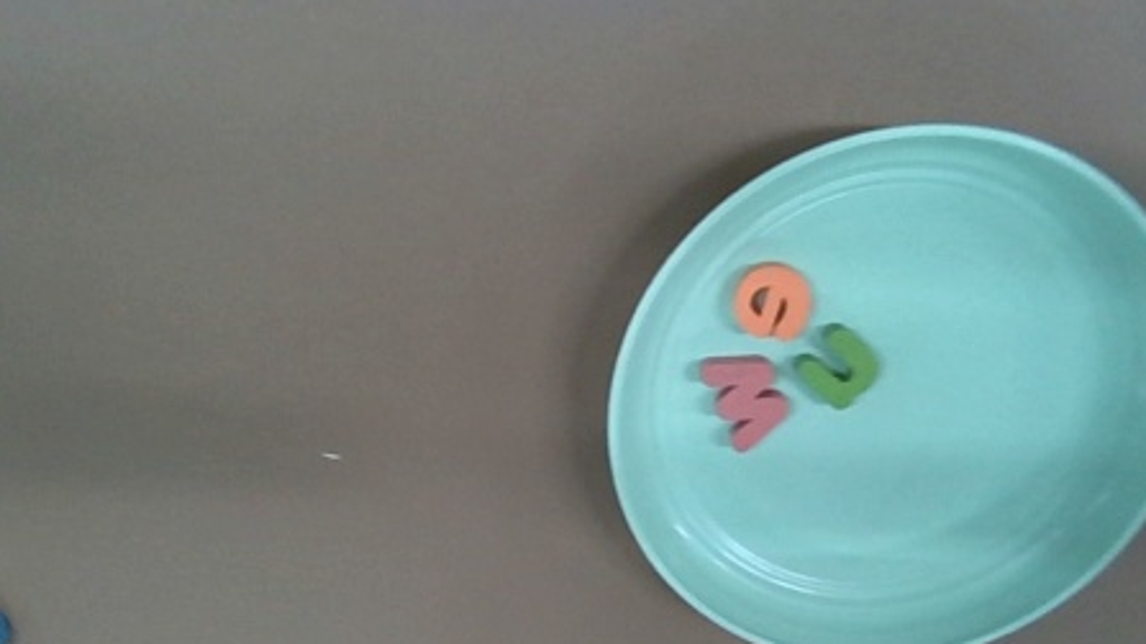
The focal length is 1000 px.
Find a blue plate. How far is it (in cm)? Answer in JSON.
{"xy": [913, 522], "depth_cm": 37.9}
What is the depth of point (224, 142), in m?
0.318
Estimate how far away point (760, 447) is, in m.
0.362
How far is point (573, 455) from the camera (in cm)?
37.0
